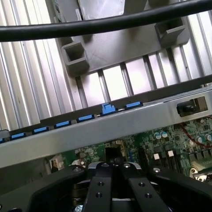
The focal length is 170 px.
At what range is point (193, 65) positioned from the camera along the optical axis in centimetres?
28.8

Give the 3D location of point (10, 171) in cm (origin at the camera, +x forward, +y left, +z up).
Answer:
(17.4, 9.9, -6.9)

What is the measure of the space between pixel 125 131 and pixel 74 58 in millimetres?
192

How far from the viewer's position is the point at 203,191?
0.081 meters

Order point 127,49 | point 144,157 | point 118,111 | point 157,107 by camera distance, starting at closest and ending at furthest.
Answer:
point 157,107
point 118,111
point 144,157
point 127,49

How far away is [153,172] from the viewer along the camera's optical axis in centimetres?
10.3

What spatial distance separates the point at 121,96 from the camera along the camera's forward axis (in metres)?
0.289

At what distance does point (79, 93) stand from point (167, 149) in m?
0.165

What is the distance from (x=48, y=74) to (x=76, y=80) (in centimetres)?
5.0

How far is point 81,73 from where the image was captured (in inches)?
11.45

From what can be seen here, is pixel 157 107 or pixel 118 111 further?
pixel 118 111

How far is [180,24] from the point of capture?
9.87 inches

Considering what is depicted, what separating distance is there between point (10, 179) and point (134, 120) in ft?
0.474

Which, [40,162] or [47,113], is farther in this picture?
[47,113]

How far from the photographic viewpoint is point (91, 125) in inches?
4.74

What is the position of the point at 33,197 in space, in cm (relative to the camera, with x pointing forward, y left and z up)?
(7.8, 3.3, -4.2)

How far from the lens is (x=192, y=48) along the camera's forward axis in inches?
11.38
